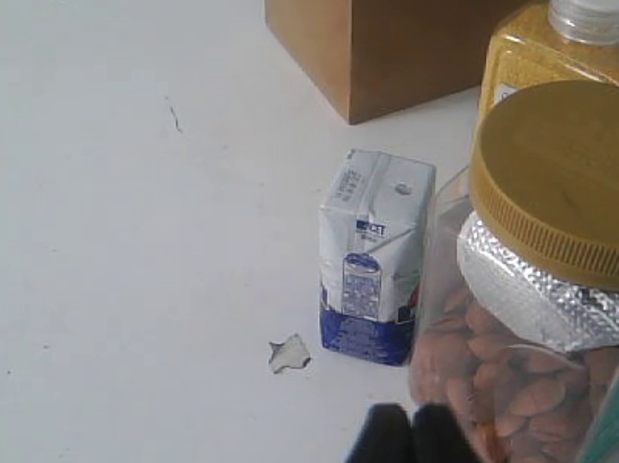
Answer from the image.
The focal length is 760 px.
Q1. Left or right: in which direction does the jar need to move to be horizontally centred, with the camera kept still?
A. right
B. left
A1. B.

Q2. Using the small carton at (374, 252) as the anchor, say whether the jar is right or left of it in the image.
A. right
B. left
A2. A.

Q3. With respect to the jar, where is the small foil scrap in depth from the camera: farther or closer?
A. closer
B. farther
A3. B.

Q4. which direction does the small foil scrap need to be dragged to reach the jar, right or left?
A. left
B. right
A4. B.

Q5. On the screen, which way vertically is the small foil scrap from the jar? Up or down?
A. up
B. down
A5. B.

